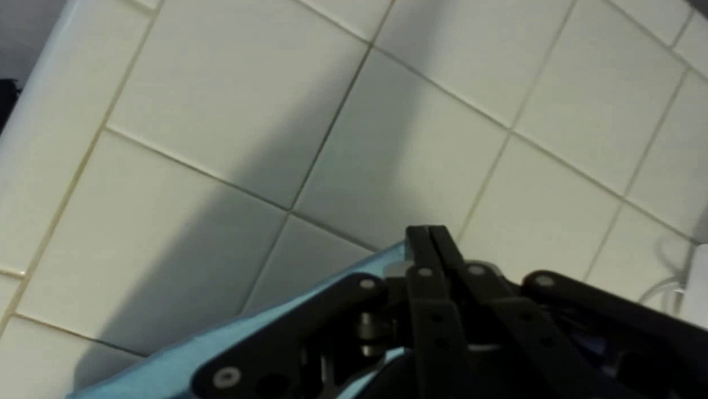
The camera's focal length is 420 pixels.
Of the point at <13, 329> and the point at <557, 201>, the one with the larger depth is the point at <557, 201>.
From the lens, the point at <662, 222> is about 331 millimeters away.
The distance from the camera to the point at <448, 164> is 277 millimeters.
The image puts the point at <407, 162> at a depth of 270 millimeters.
